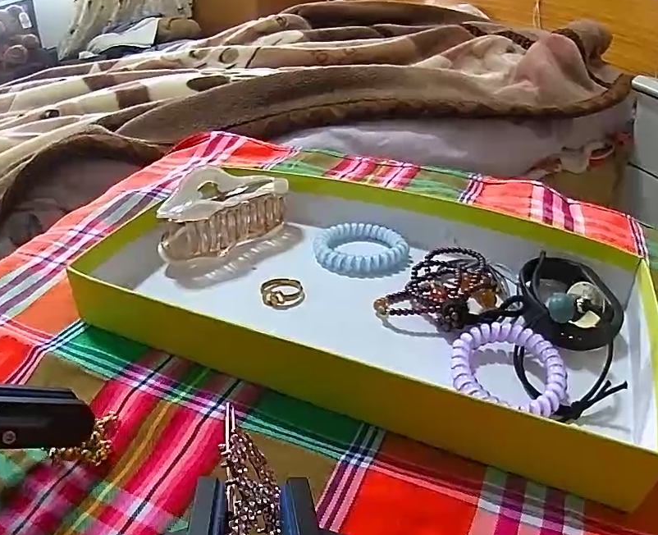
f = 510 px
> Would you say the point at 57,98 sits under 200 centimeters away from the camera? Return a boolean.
True
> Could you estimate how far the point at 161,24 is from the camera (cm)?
Approx. 220.0 centimeters.
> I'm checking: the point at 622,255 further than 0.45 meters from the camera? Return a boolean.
False
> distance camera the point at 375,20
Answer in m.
Approx. 1.362 meters.
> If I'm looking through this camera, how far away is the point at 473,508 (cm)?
Approx. 15.7 centimeters.
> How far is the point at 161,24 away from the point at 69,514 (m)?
Approx. 2.531 meters.
